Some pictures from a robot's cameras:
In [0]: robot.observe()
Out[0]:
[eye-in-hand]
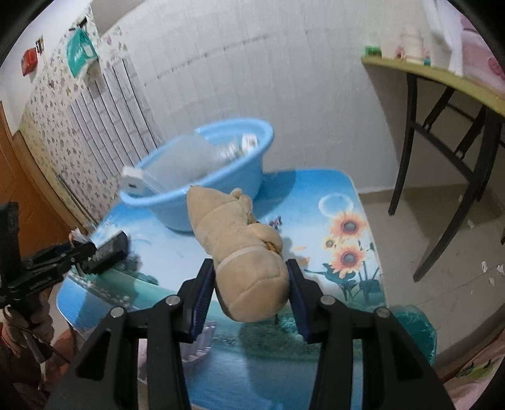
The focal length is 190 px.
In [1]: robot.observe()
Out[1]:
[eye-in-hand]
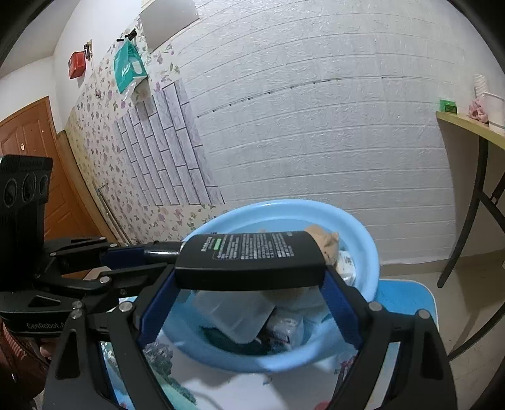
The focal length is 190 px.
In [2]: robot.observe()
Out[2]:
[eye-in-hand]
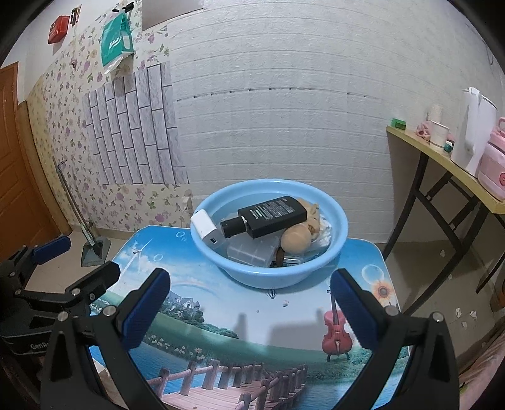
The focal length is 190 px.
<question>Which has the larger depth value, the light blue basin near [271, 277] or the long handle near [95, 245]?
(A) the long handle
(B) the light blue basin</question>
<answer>(A) the long handle</answer>
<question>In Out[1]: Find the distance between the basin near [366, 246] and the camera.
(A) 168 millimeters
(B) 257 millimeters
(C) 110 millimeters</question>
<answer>(A) 168 millimeters</answer>
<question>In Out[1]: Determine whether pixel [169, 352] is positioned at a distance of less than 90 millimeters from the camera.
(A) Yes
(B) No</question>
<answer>(B) No</answer>
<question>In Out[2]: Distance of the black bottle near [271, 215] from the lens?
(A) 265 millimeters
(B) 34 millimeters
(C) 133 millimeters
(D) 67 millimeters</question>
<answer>(A) 265 millimeters</answer>
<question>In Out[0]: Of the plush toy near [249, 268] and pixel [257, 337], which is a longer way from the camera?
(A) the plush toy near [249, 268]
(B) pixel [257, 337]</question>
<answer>(B) pixel [257, 337]</answer>
